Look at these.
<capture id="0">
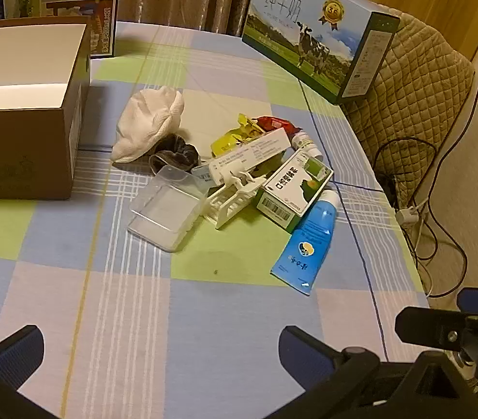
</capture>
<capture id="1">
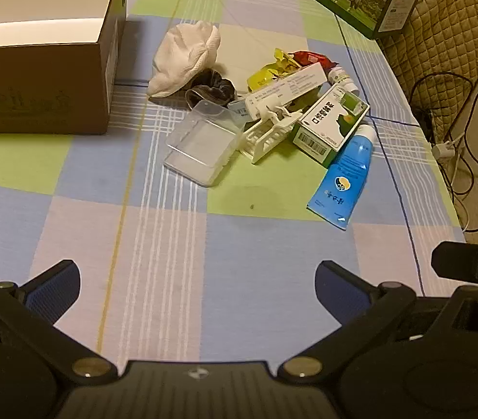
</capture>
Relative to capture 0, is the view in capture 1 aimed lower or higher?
lower
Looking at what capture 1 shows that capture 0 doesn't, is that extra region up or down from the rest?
down
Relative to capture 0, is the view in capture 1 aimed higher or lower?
lower
